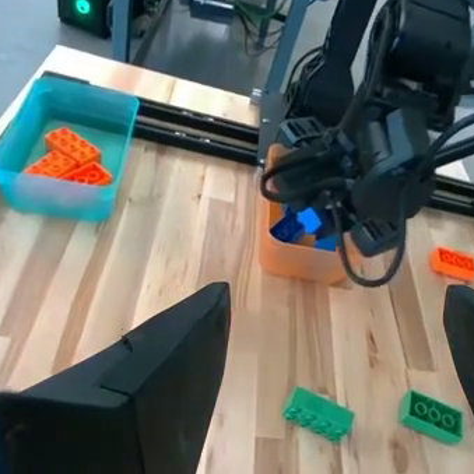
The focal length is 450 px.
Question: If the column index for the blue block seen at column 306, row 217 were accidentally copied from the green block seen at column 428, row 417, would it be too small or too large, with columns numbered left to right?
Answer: too large

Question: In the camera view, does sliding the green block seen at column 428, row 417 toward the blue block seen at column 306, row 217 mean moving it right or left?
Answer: left

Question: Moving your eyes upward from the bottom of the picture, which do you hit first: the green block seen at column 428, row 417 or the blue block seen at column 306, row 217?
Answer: the green block

